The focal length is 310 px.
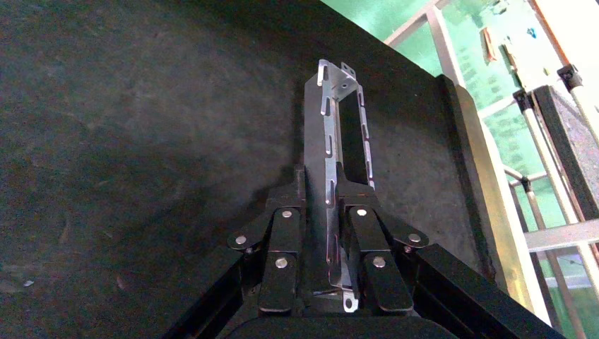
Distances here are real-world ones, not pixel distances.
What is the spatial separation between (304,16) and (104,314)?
0.23 meters

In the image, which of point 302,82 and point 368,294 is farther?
point 302,82

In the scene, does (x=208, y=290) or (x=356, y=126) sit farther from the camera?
(x=356, y=126)

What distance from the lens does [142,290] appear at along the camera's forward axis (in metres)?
0.12

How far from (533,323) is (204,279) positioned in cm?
8.6

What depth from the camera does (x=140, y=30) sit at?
5.75 inches

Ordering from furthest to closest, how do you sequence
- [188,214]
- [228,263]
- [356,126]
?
1. [356,126]
2. [188,214]
3. [228,263]

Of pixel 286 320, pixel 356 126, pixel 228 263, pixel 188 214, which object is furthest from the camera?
pixel 356 126

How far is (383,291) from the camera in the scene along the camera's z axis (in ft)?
0.28

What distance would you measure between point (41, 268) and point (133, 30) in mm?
108

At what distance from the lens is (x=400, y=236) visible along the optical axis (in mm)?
110

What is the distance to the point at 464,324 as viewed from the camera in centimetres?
8.6

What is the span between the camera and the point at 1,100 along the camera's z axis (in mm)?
106

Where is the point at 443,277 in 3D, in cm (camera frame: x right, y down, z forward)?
(4.3, 3.1, 9.1)

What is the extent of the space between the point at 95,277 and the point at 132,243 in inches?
0.64

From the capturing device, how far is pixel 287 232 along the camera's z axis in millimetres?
113

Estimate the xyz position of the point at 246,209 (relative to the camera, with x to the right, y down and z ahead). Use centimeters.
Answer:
(-2.7, 1.8, 15.3)

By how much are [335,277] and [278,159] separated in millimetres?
73

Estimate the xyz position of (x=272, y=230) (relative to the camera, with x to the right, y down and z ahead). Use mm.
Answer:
(-10, 21, 113)

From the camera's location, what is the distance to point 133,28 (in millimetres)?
144

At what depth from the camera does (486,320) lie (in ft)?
0.26

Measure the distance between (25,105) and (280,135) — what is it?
113 millimetres
